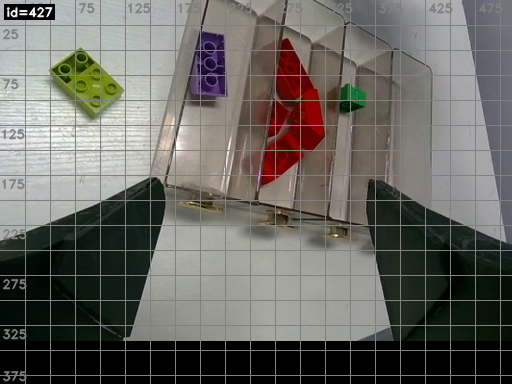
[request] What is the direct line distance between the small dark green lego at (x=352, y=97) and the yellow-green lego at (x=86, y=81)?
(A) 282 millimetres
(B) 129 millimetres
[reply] A
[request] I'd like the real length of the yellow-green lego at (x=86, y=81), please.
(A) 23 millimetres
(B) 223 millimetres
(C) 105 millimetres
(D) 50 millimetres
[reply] D
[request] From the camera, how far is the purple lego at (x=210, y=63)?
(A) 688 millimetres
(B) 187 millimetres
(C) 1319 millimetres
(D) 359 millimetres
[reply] D
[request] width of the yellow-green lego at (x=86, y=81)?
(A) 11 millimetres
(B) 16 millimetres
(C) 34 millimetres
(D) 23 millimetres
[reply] C
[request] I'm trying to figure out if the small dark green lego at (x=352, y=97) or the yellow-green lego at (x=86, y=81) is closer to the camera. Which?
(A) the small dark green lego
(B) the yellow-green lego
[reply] B
